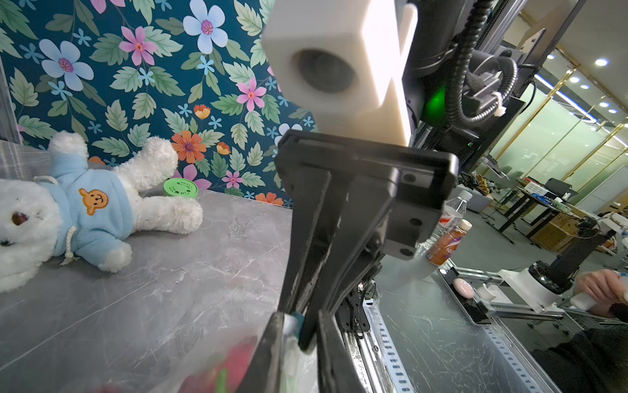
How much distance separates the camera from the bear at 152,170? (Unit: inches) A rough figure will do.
I'd say 17 inches.
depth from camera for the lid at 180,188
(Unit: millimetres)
It's about 487 millimetres away.
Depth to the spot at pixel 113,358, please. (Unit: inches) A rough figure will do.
Looks like 11 inches.
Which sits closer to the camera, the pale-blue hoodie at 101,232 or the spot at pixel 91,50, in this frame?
The pale-blue hoodie at 101,232, by the look of it.
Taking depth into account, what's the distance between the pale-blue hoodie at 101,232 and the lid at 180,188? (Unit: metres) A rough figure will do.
approx 0.17 metres
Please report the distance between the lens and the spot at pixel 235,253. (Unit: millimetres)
Somewhere near 483 millimetres.
